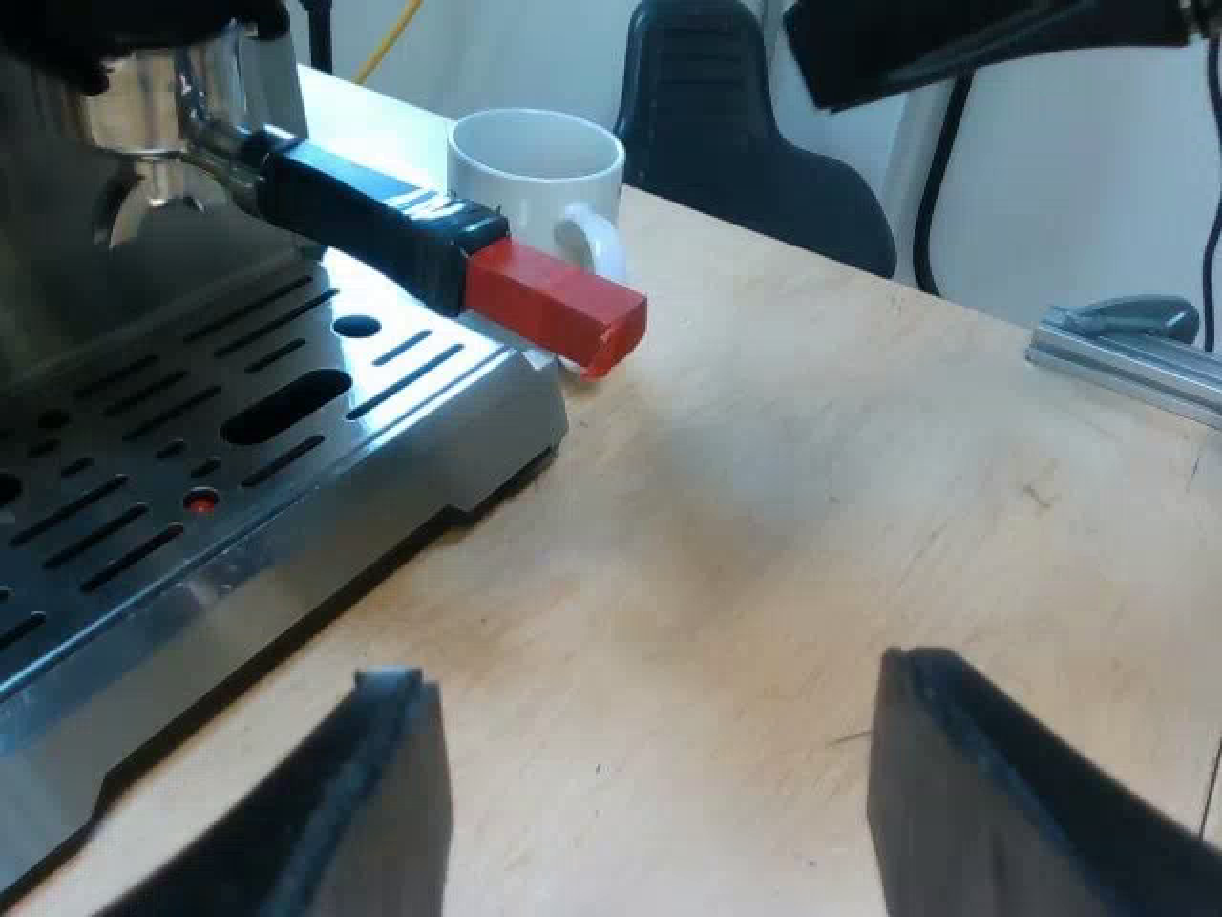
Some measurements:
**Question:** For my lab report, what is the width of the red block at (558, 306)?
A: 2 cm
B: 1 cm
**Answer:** A

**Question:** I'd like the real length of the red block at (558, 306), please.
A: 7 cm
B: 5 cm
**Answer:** B

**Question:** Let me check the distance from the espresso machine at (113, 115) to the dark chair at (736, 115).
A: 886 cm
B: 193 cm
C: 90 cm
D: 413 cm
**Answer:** C

